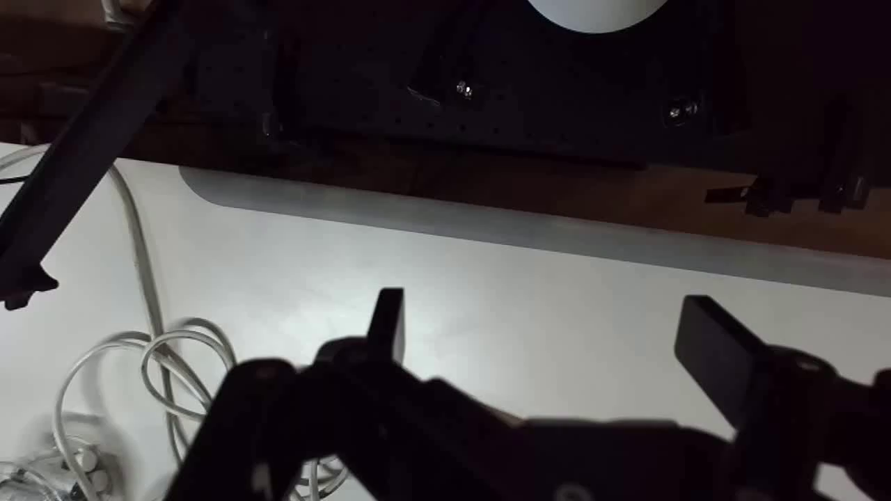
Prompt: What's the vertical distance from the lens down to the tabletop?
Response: 505mm.

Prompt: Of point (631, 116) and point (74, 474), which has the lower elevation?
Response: Point (631, 116).

